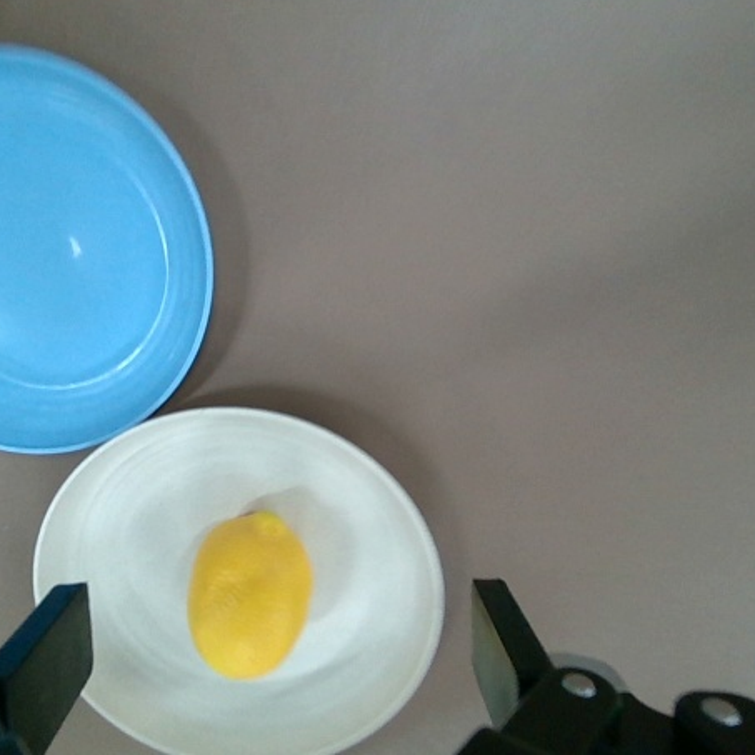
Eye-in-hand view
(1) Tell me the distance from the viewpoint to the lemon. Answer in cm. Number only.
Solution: 30.2
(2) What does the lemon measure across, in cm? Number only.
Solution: 5.9
